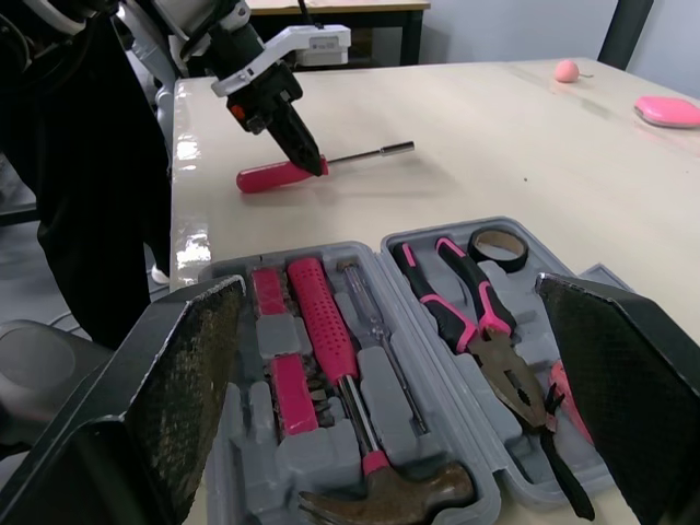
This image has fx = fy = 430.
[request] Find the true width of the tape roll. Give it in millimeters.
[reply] 43 millimeters
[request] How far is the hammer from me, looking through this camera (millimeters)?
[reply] 180 millimeters
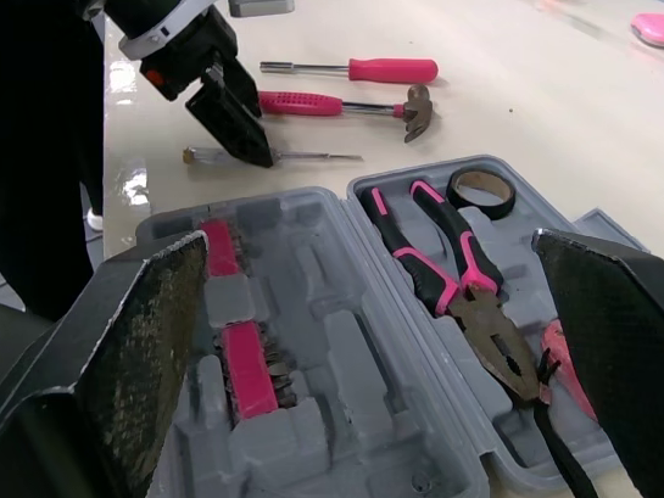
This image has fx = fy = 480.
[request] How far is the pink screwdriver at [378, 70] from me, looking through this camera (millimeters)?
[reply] 454 millimeters
